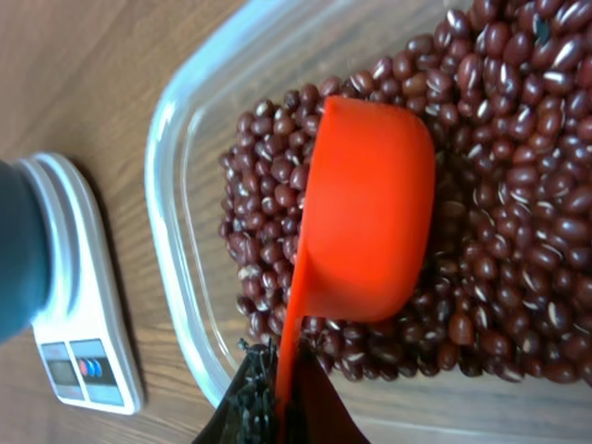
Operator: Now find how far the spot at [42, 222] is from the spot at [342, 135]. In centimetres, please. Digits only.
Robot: 27.0
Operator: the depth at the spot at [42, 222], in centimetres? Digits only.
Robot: 28.3
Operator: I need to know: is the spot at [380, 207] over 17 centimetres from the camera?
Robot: No
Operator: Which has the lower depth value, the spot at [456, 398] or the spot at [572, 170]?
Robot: spot at [572, 170]
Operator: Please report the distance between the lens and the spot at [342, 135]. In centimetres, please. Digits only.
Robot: 9.5
